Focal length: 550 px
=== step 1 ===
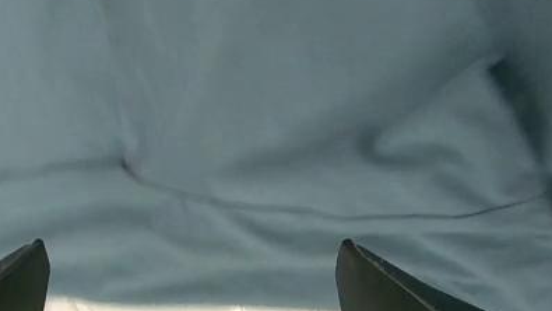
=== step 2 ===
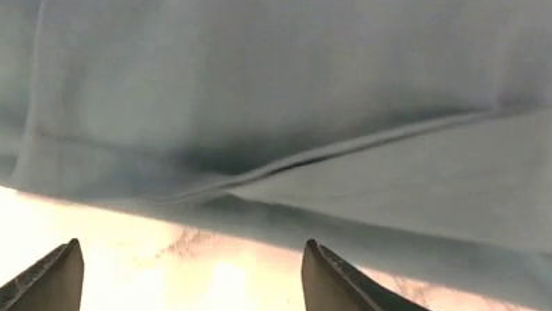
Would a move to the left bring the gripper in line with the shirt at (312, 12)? No.
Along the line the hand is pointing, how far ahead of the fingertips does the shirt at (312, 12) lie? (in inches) Approximately 3.6 inches.
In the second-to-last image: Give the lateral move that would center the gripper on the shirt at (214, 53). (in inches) Right 0.5 inches.
